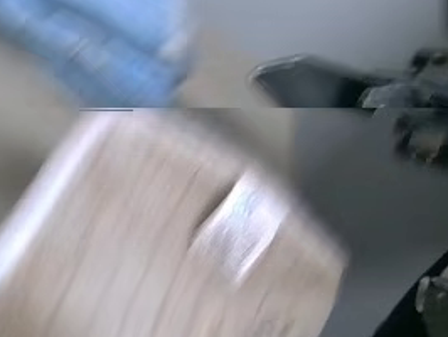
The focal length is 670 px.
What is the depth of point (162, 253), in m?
0.234
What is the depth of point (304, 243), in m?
0.262
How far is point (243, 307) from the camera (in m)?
0.244
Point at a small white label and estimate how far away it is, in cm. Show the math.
Pixel: (240, 230)
Opposite edges: (217, 208), (267, 248)
Apparent size = sqrt((267 - 217)**2 + (248 - 208)**2) = 64 px
Actual size ~ 2.5 cm
Distance from the camera = focal length * actual size / apparent size = 670 * 2.5 / 64 = 26.2 cm
